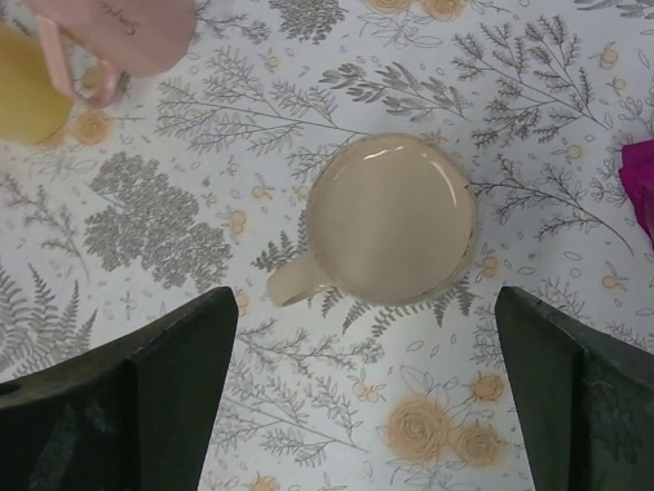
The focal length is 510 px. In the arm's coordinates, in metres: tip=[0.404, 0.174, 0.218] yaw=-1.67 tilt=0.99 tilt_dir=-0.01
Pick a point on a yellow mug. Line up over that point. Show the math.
Yellow mug: pixel (5, 96)
Spot straight below the gripper: (387, 300)
Error right in the picture ≈ -0.268 m
Error up in the picture ≈ 0.139 m
Picture right, in the arm's axes = (cos(yaw), sin(yaw)) = (cos(-1.67), sin(-1.67)) = (-0.099, -0.995)
Picture up, in the arm's axes = (-sin(yaw), cos(yaw)) = (0.995, -0.099)
Move = error right × picture right + error up × picture up = -0.268 × (-0.099, -0.995) + 0.139 × (0.995, -0.099) = (0.165, 0.253) m
Goal = tip + move = (0.404, 0.174) + (0.165, 0.253) = (0.569, 0.427) m
Distance to move = √(0.165² + 0.253²) = 0.302 m
Already lined up (within 0.02 m)? 0.302 ≥ 0.02, so no
